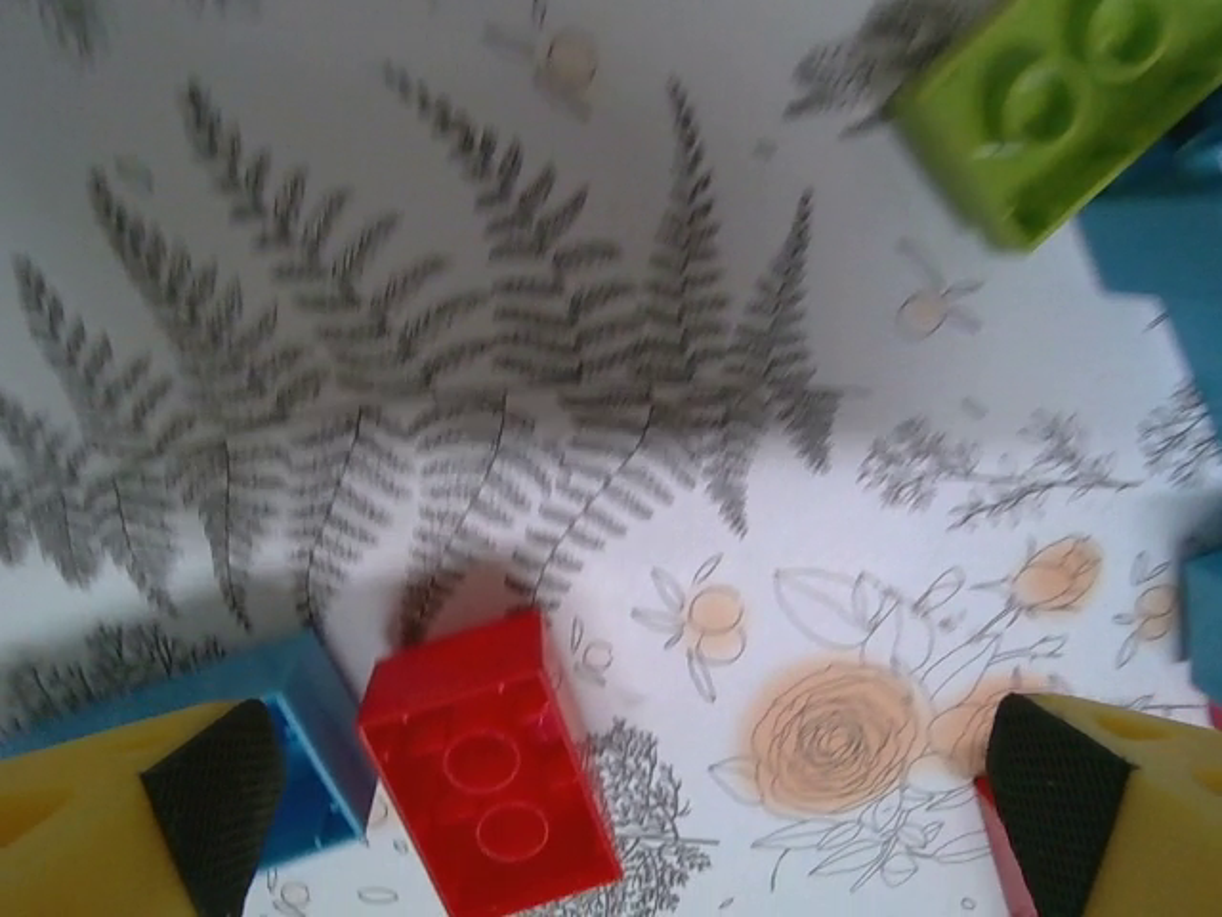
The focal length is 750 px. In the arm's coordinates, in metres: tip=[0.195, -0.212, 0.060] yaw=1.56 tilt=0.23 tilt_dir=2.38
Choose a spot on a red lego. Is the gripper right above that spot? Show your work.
Red lego: pixel (468, 725)
Spot straight below the gripper: (589, 571)
Error right in the picture ≈ -0.024 m
Error up in the picture ≈ -0.017 m
Picture right, in the arm's axes = (cos(yaw), sin(yaw)) = (cos(1.56), sin(1.56)) = (0.011, 1.000)
Picture up, in the arm's axes = (-sin(yaw), cos(yaw)) = (-1.000, 0.011)
Move = error right × picture right + error up × picture up = -0.024 × (0.011, 1.000) + (-0.017) × (-1.000, 0.011) = (0.017, -0.024) m
New position = tip + move = (0.195, -0.212) + (0.017, -0.024) = (0.212, -0.236) m
Distance to move = √(0.017² + (-0.024)²) = 0.029 m
Lined up (within 0.02 m)? 0.029 ≥ 0.02, so no
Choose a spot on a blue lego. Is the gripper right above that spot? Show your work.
Blue lego: pixel (291, 673)
Spot straight below the gripper: (589, 571)
Error right in the picture ≈ -0.052 m
Error up in the picture ≈ -0.008 m
Picture right, in the arm's axes = (cos(yaw), sin(yaw)) = (cos(1.56), sin(1.56)) = (0.011, 1.000)
Picture up, in the arm's axes = (-sin(yaw), cos(yaw)) = (-1.000, 0.011)
Move = error right × picture right + error up × picture up = -0.052 × (0.011, 1.000) + (-0.008) × (-1.000, 0.011) = (0.007, -0.052) m
New position = tip + move = (0.195, -0.212) + (0.007, -0.052) = (0.202, -0.264) m
Distance to move = √(0.007² + (-0.052)²) = 0.052 m
Lined up (within 0.02 m)? 0.052 ≥ 0.02, so no
